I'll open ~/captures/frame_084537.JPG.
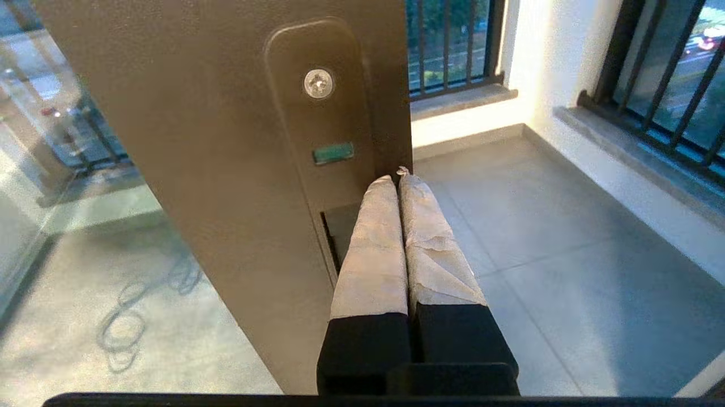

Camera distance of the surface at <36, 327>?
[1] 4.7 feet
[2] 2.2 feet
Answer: 1
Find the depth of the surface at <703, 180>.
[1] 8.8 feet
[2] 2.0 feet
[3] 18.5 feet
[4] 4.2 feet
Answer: 4
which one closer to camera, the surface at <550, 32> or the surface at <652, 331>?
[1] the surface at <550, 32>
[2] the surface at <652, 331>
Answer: 2
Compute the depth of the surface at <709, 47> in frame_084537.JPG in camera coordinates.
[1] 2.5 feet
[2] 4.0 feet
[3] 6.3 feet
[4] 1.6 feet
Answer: 2
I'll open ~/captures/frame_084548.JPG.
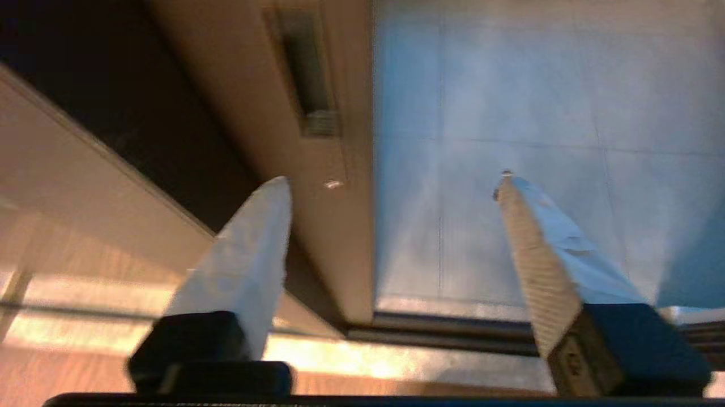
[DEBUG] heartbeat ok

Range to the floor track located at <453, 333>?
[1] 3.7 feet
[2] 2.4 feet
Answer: 1
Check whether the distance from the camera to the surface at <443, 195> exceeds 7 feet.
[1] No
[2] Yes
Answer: 1
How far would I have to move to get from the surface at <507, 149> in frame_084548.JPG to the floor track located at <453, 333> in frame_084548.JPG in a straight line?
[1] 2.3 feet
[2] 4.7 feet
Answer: 1
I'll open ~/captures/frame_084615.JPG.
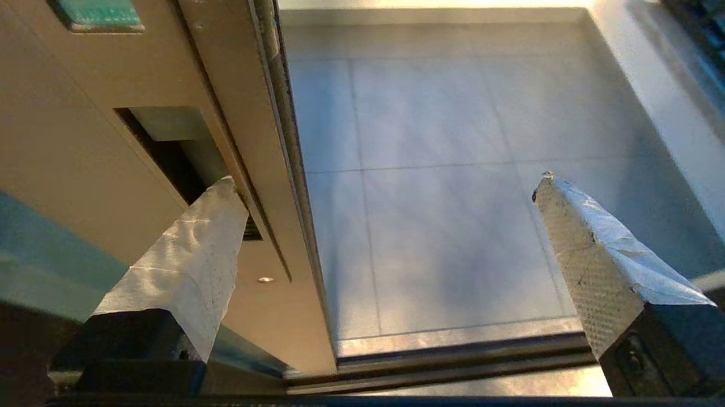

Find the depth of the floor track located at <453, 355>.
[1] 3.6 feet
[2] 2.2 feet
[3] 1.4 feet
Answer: 1
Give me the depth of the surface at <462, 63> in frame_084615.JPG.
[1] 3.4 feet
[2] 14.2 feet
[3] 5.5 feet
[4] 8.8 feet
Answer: 3
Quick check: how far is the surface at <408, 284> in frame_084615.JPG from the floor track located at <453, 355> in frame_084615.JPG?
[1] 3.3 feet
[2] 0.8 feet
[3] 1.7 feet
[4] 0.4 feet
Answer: 2
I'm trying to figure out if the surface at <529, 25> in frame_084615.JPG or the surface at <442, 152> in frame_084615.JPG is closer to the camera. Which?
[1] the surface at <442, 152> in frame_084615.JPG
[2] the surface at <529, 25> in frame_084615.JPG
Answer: 1
